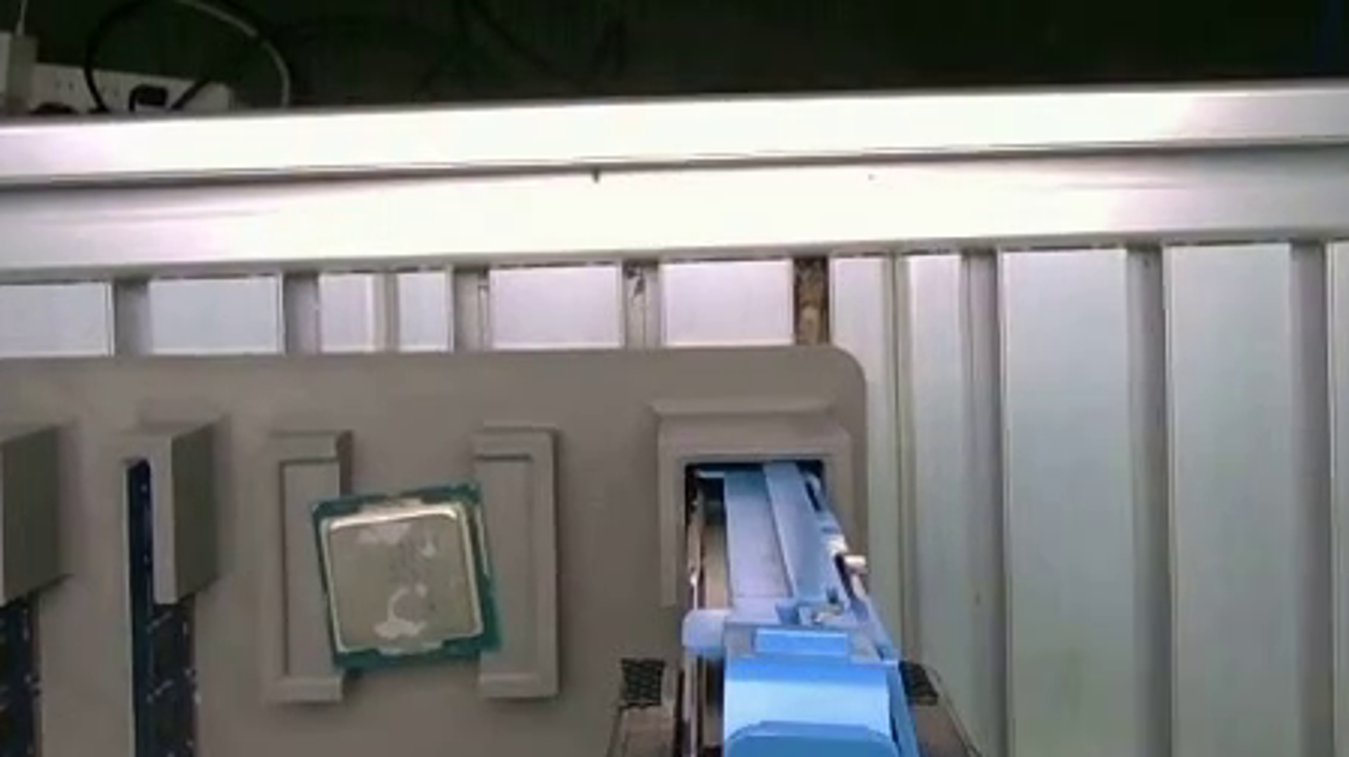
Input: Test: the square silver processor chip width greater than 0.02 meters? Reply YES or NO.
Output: YES
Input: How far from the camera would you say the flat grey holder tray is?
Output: About 0.272 meters
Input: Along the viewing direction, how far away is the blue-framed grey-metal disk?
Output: About 0.124 meters
